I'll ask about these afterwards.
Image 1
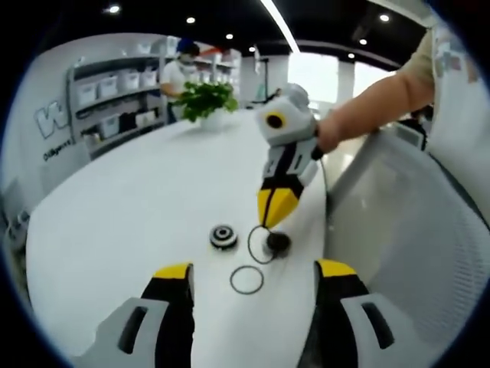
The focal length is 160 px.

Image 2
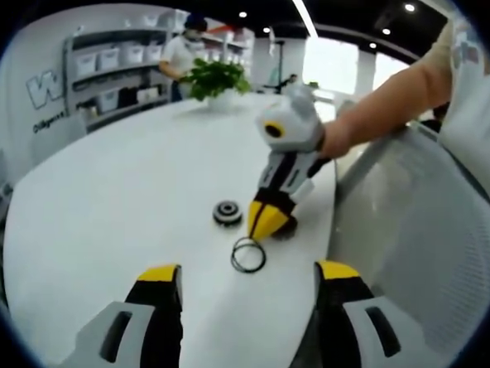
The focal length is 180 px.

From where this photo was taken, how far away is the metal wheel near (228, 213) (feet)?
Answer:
0.8
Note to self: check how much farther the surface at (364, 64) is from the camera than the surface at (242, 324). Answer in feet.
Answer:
9.7
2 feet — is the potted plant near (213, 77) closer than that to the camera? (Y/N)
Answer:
N.
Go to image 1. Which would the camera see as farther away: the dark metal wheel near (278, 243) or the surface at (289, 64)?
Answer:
surface at (289, 64)
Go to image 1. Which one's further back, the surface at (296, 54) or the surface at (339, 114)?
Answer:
surface at (296, 54)
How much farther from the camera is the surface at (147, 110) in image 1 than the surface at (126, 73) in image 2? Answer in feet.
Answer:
1.4
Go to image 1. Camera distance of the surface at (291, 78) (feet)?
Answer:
13.1
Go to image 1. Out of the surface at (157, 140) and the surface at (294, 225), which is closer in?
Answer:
surface at (294, 225)
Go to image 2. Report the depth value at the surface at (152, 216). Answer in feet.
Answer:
0.8
